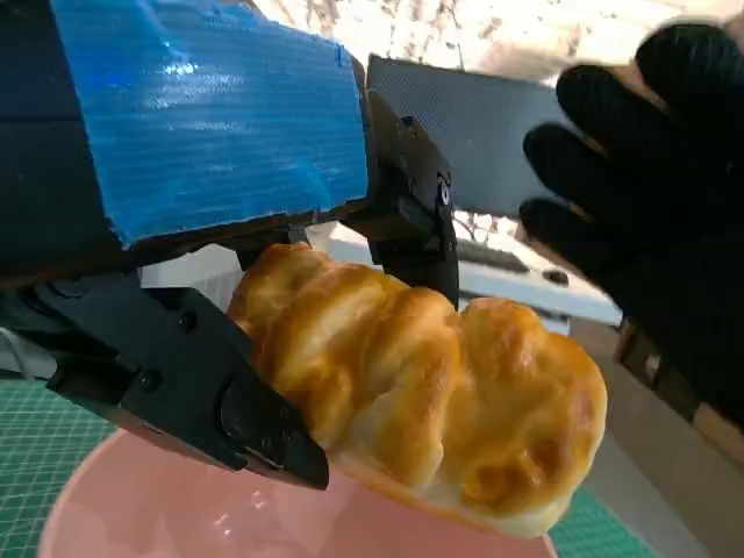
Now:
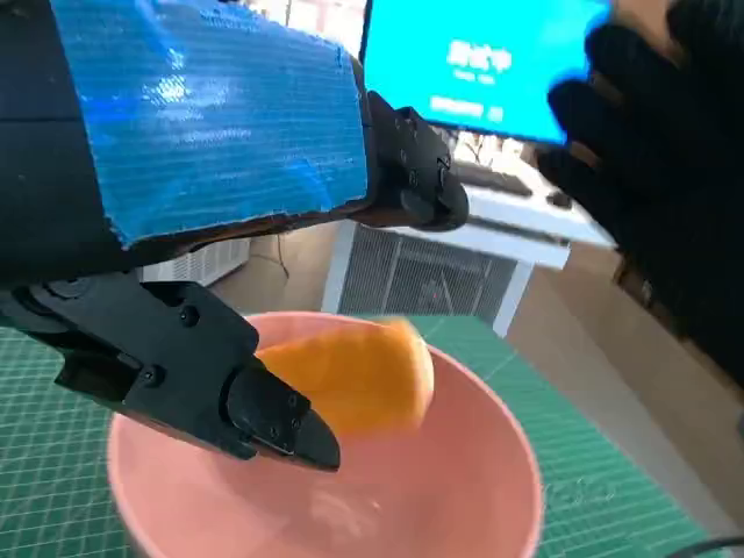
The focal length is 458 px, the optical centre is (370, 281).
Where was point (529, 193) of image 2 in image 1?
[525, 269]
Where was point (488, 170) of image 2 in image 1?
[484, 247]
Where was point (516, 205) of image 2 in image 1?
[512, 279]
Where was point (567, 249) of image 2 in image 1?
[567, 325]
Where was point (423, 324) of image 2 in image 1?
hidden
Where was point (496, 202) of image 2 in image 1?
[493, 278]
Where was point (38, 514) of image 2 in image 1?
out of view
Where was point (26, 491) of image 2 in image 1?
out of view
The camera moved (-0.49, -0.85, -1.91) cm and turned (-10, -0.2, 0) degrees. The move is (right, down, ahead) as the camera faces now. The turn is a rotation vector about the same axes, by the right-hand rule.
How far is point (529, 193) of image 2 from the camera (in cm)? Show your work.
In image 1: (525, 269)
Lens distortion: small
Corrected for the turn = (525, 269) rotated by (10, 0.2, 0) degrees = (530, 188)
Disparity in y = 188 - 193 = -5 px, too small to triangulate
Estimated depth: about 117.7 cm
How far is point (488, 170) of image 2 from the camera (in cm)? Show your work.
In image 1: (484, 247)
Lens distortion: small
Corrected for the turn = (484, 247) rotated by (10, 0.2, 0) degrees = (489, 165)
Disparity in y = 165 - 170 = -5 px, too small to triangulate
Estimated depth: about 123.7 cm
